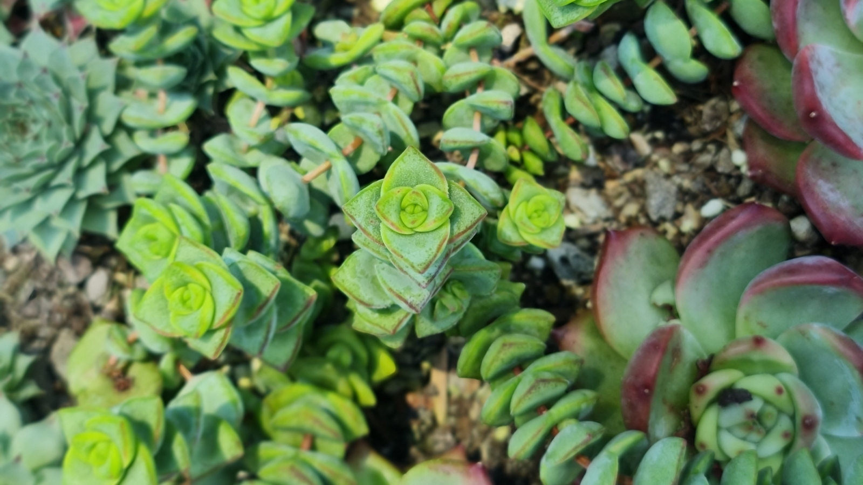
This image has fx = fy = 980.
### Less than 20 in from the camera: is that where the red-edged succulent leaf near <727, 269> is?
Yes.

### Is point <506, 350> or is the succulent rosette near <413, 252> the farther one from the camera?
Point <506, 350>.

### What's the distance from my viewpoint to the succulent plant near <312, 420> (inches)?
10.2 in.

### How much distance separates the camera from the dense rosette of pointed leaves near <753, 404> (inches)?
8.9 in.

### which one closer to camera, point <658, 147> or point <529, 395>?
Point <529, 395>.

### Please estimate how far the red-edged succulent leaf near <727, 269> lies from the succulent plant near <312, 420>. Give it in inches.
4.5 in.

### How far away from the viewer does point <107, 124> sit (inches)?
10.9 in.

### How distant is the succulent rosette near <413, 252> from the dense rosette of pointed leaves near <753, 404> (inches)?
3.5 in.

